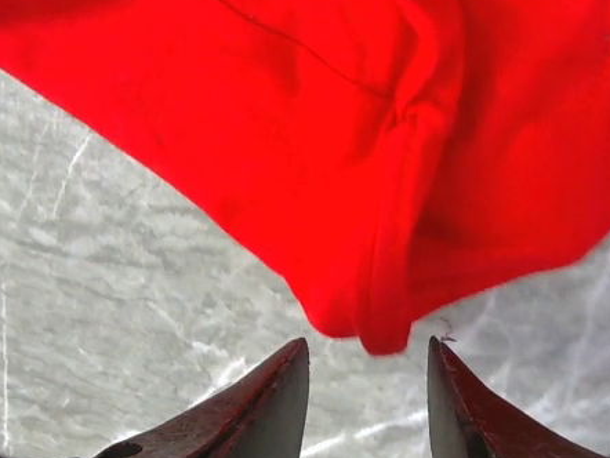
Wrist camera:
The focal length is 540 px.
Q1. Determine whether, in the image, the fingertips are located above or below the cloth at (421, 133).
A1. below

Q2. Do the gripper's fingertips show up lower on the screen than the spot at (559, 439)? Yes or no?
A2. no

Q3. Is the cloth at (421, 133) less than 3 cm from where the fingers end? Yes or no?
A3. no

